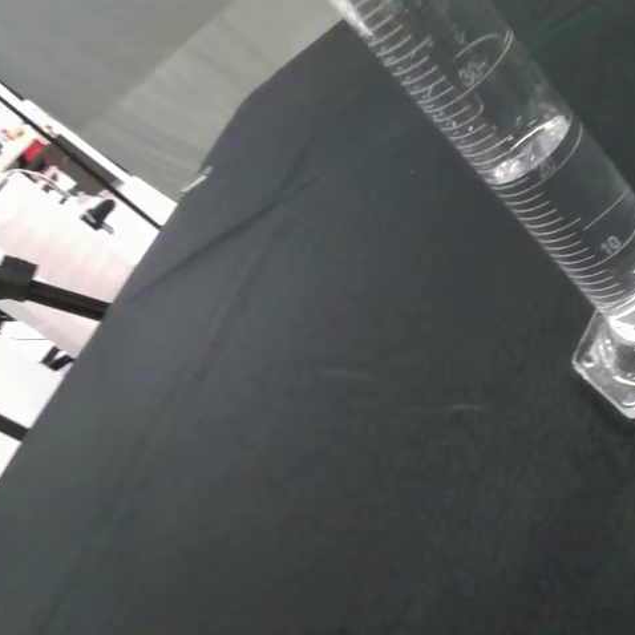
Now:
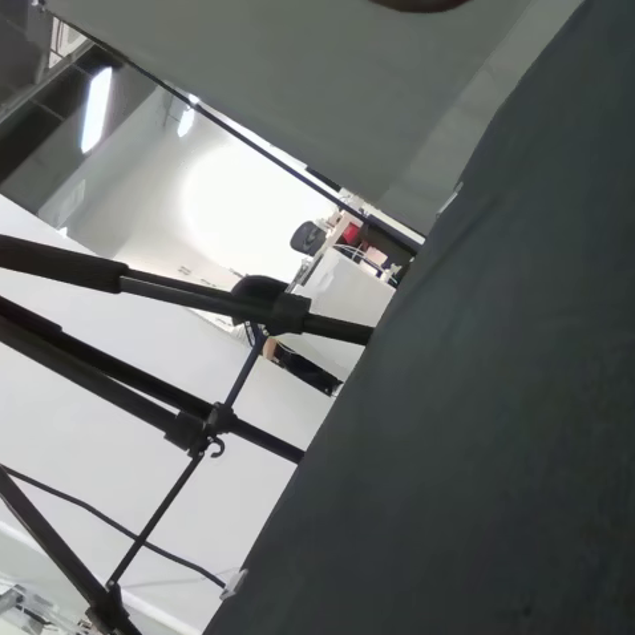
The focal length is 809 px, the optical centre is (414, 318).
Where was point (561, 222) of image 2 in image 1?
[341, 269]
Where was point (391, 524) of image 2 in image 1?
[174, 534]
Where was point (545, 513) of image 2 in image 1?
[350, 550]
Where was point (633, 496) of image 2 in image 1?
[429, 548]
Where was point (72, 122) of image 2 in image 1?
out of view
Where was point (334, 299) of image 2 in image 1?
[17, 231]
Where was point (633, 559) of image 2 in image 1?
[432, 599]
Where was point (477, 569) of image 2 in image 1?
[285, 590]
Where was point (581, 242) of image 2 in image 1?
[365, 299]
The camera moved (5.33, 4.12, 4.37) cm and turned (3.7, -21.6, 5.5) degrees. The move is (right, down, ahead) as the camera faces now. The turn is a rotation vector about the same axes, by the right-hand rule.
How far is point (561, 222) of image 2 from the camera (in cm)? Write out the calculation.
Same point in image 1: (341, 269)
Lens distortion: small
With the camera's turn undone = (341, 269) rotated by (-3.7, 21.6, -5.5) degrees = (650, 313)
Disparity in y = 313 − 222 = 91 px
Pixels from centre = 313 − 318 = -5 px
Depth = (focal length × move down − pixels from centre × move ahead) / disparity = (809 × 4.12 − (-5) × 4.37) / 91 = (3333.08 − (-21.85)) / 91 = 3354.93 / 91 = 36.9 cm
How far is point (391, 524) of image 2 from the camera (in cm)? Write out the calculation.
Same point in image 1: (174, 534)
Lens distortion: small
With the camera's turn undone = (174, 534) rotated by (-3.7, 21.6, -5.5) degrees = (508, 590)
Disparity in x = 508 − 391 = 117 px
Pixels from centre = 508 − 414 = 94 px
Depth = (focal length × move right − pixels from centre × move ahead) / disparity = (809 × 5.33 − 94 × 4.37) / 117 = (4311.97 − 410.78) / 117 = 3901.19 / 117 = 33.3 cm
